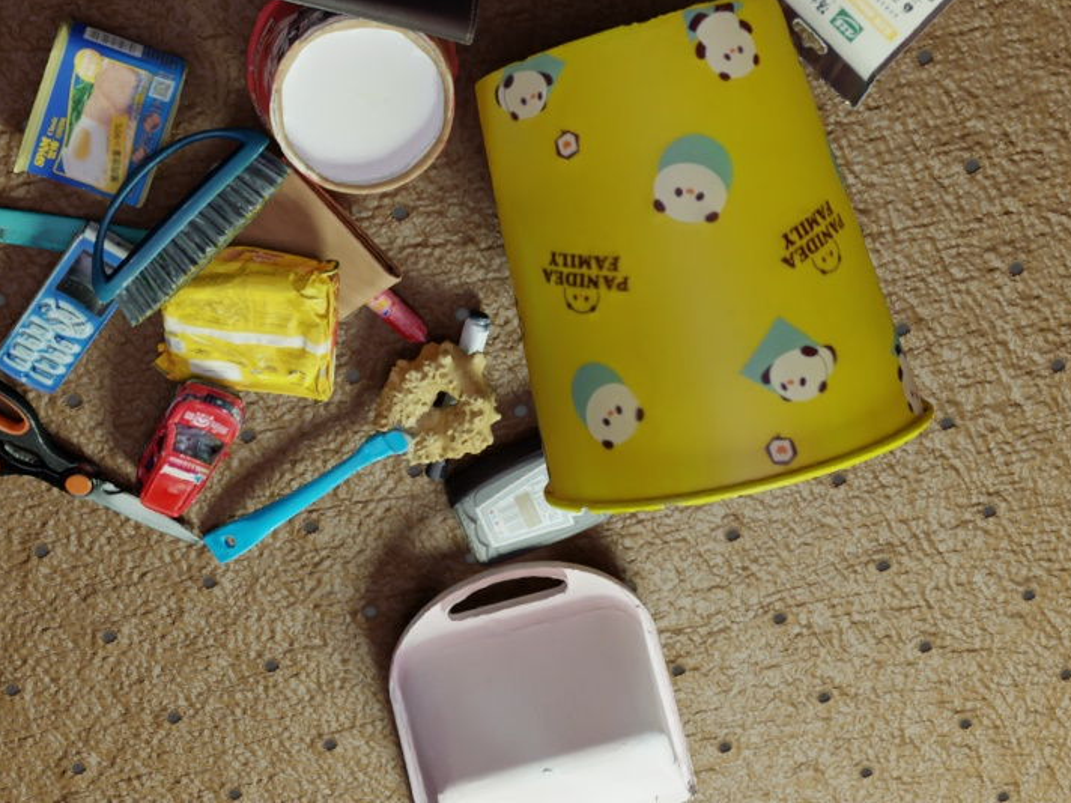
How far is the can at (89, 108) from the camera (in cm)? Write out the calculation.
Opposite edges: (127, 39), (77, 188)
Real size: about 9.9 cm
Size in pixels = sqrt((127 - 77)^2 + (188 - 39)^2) = 157 px
Focal length: about 1380 px
Distance from the camera = focal length * real size / size in pixels = 1380 * 9.9 / 157 = 87.0 cm
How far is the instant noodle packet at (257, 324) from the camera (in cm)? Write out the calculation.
Opposite edges: (163, 324), (338, 324)
Real size: about 11.6 cm
Size in pixels = 338 - 163 = 175 px
Distance from the camera = focal length * real size / size in pixels = 1380 * 11.6 / 175 = 91.5 cm
